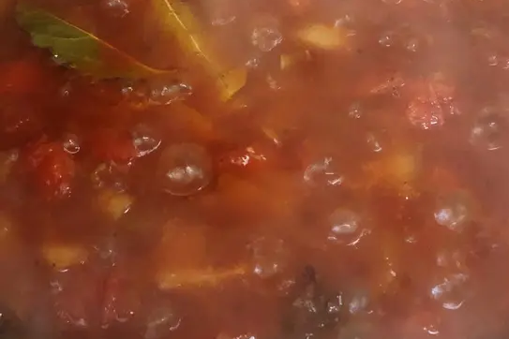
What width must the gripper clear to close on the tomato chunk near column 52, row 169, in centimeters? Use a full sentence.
The tomato chunk near column 52, row 169 measures 1.7 centimetres across.
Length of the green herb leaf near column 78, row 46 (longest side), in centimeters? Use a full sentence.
The estimated length of the green herb leaf near column 78, row 46 is 6.5 centimetres.
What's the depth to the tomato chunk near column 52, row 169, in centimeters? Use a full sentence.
The distance from the camera to the tomato chunk near column 52, row 169 is 47.1 centimetres.
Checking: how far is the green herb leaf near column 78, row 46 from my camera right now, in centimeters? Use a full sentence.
The distance from the camera to the green herb leaf near column 78, row 46 is 50.5 centimetres.
